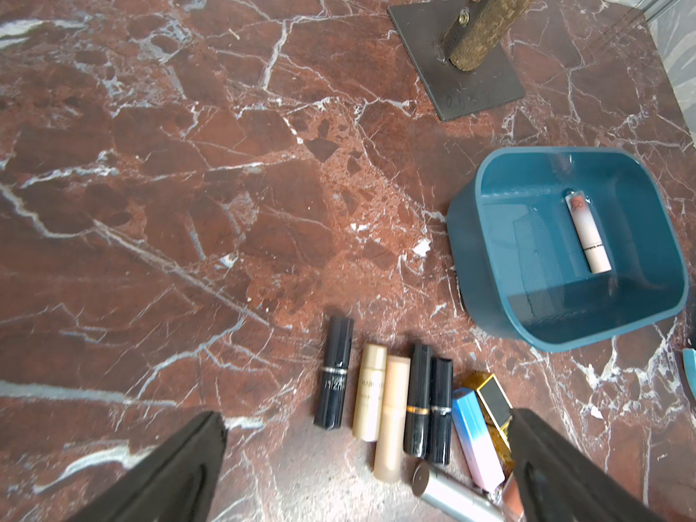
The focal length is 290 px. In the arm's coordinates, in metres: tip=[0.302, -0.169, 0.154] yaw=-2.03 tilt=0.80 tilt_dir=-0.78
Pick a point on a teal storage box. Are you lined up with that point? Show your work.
Teal storage box: pixel (535, 296)
Where the gripper would land if it went straight down: (305, 380)
Gap right in the image ≈ 0.239 m
Gap up in the image ≈ 0.072 m
Image right, in the arm's axes = (cos(yaw), sin(yaw)) = (cos(-2.03), sin(-2.03)) = (-0.443, -0.896)
Image up, in the arm's axes = (-sin(yaw), cos(yaw)) = (0.896, -0.443)
Move = gap right · image right + gap up · image up = 0.239 · (-0.443, -0.896) + 0.072 · (0.896, -0.443) = (-0.041, -0.246) m
Target = tip + move = (0.302, -0.169) + (-0.041, -0.246) = (0.261, -0.415) m
Distance to move = √((-0.041)² + (-0.246)²) = 0.249 m
Lined up (within 0.02 m)? 0.249 ≥ 0.02, so no
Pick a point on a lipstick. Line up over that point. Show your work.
Lipstick: pixel (341, 327)
Where the gripper would land if it went straight down: (305, 380)
Gap right in the image ≈ 0.023 m
Gap up in the image ≈ 0.037 m
Image right, in the arm's axes = (cos(yaw), sin(yaw)) = (cos(-2.03), sin(-2.03)) = (-0.443, -0.896)
Image up, in the arm's axes = (-sin(yaw), cos(yaw)) = (0.896, -0.443)
Move = gap right · image right + gap up · image up = 0.023 · (-0.443, -0.896) + 0.037 · (0.896, -0.443) = (0.023, -0.037) m
Target = tip + move = (0.302, -0.169) + (0.023, -0.037) = (0.325, -0.206) m
Distance to move = √(0.023² + (-0.037)²) = 0.044 m
Lined up already (within 0.02 m)? 0.044 ≥ 0.02, so no
